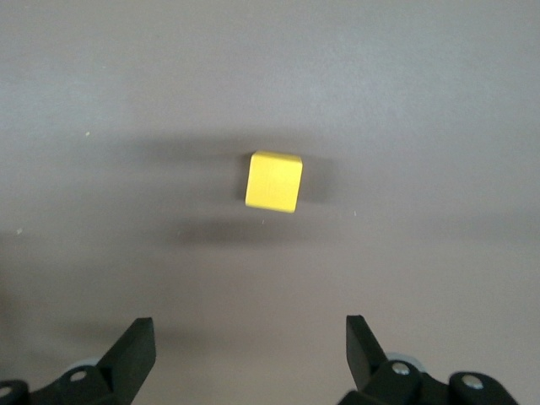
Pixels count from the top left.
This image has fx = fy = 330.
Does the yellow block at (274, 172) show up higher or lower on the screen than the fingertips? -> The yellow block at (274, 172) is higher in the 2D image.
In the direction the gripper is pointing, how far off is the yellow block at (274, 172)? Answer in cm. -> 16.2cm or so.
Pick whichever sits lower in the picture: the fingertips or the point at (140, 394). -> In the picture, the point at (140, 394) appears lower than the fingertips.
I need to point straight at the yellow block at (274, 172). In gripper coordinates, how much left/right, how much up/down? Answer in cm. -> Shift 1.5cm right and 7.2cm up.
